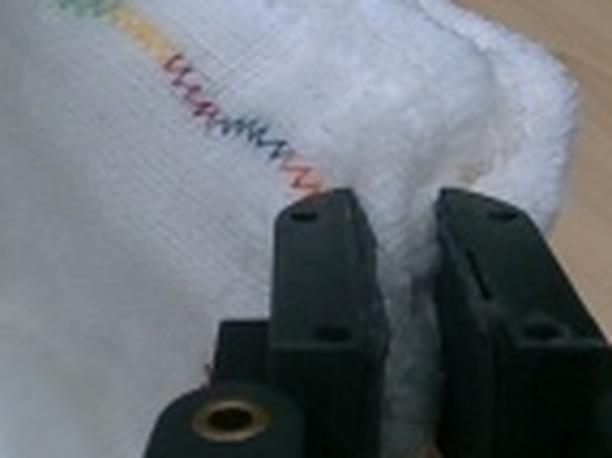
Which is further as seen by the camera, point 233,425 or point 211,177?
point 211,177

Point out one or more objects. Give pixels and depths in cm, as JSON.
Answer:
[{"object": "cloth", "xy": [121, 177], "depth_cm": 12.2}]

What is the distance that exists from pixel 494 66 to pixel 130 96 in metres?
0.047

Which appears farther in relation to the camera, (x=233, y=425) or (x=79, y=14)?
(x=79, y=14)

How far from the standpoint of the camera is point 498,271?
3.31 inches

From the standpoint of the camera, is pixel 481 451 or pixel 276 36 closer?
pixel 481 451

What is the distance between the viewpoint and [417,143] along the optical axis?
104mm

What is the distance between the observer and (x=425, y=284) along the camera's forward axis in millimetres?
99

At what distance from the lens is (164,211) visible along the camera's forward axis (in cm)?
11.8

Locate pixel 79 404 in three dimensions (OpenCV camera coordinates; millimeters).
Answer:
(-47, 36, 193)

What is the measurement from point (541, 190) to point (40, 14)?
0.236ft

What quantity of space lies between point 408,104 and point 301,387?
4.4cm

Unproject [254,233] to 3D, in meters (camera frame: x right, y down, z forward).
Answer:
(-0.006, 0.000, 0.107)

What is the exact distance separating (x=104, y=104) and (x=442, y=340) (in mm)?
57

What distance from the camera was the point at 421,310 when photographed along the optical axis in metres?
0.098

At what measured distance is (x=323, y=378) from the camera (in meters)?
0.071

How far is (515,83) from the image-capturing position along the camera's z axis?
0.388ft

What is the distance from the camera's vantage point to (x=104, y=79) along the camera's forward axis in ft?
0.405
